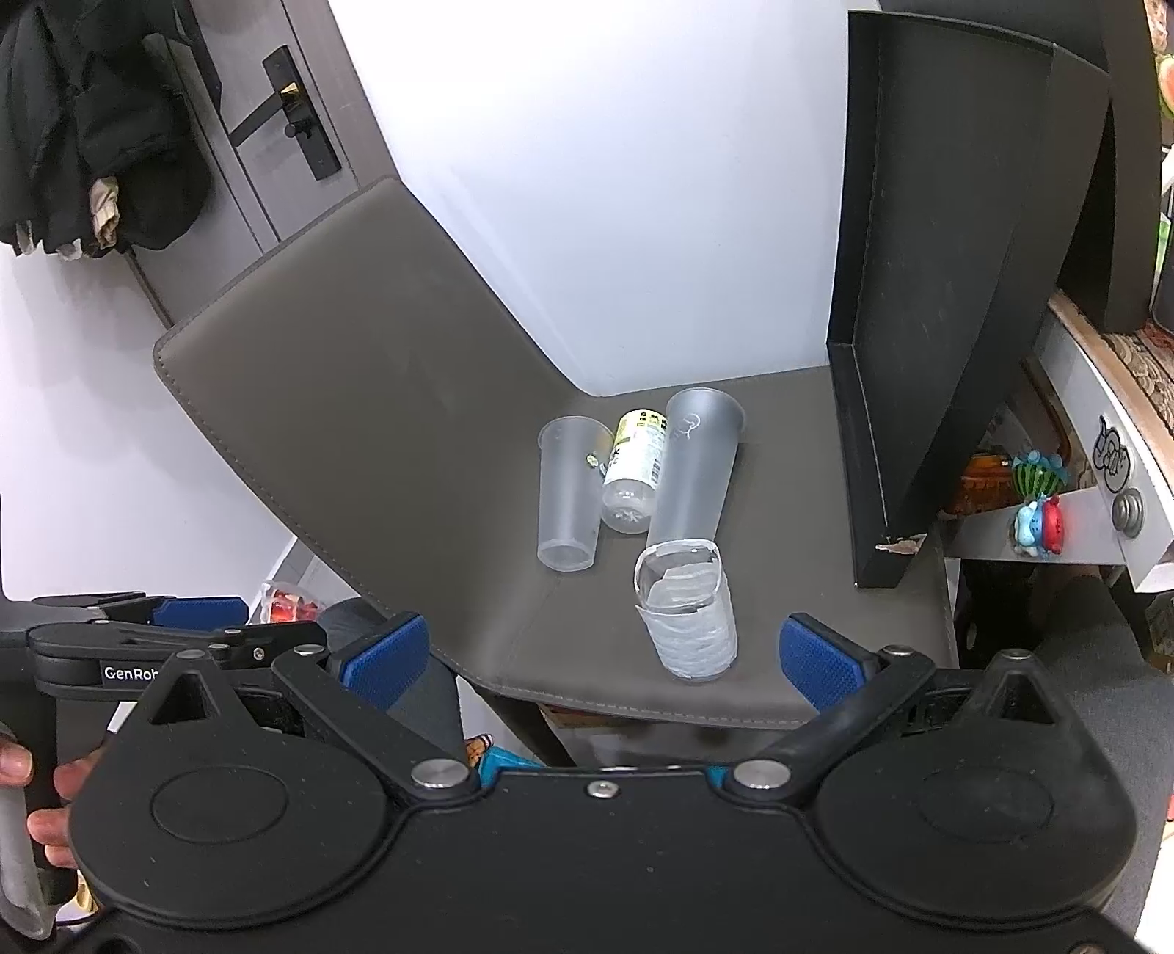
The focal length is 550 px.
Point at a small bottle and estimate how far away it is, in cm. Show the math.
Position in the image: (632, 470)
Edge pixels: (608, 466), (659, 476)
Size in the image = √((659 − 608)² + (476 − 466)²) = 52 px
True size ≈ 5.4 cm
Distance from the camera = focal length × true size ÷ size in the image = 550 × 5.4 ÷ 52 = 57.1 cm
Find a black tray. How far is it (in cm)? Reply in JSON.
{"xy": [946, 293], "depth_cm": 30.6}
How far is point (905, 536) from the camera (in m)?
0.35
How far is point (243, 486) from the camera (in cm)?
108.5
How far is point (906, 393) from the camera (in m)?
0.41
